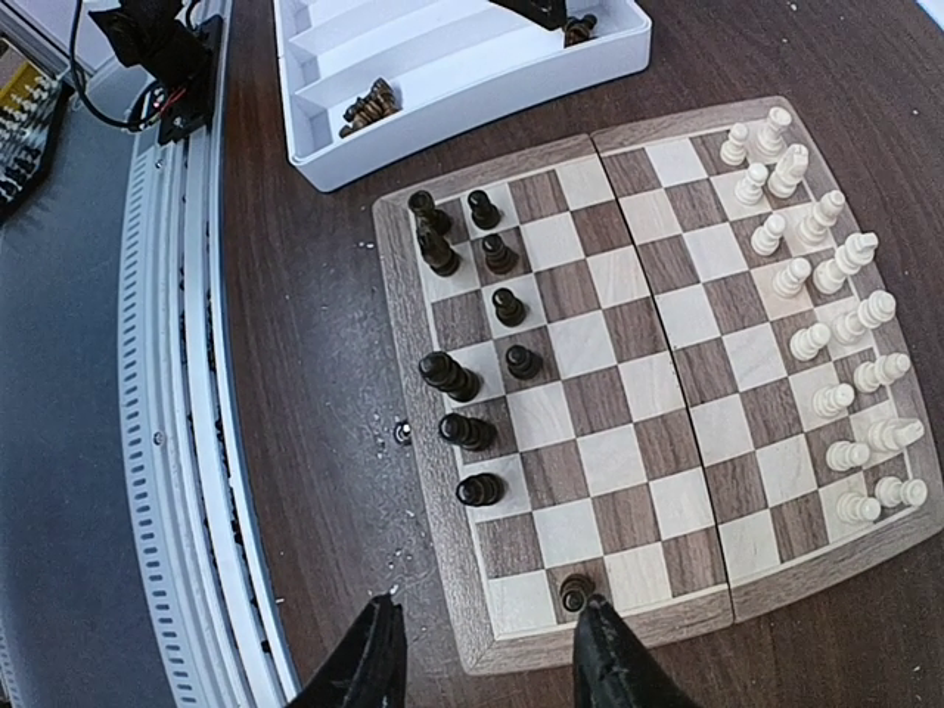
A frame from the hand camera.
Going by the picture from the wrist, should the gripper shift up or shift down to point at the white tray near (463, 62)?
up
sideways + vertical offset from gripper axis to the small dark brown wooden pawn near (509, 309)
(Unit: mm) Digits only. Use signs: + is right and up.
13, 6
How should I move, left or right, to get my gripper in line with the white tray?
left
Is the board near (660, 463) left or right of the gripper, and by how much (mm)? Digits only. Positive means right.
87
Would the small dark brown wooden pawn near (509, 309) remain out ahead of the end effector after it moves 90 millimetres forward? (yes/no)
Yes
How far should the end effector advance along its axis to be level with the board (mm)? Digits only.
128
Along the tool's pointing axis, how far past the tip is the white tray (mm)? Digits only.
347
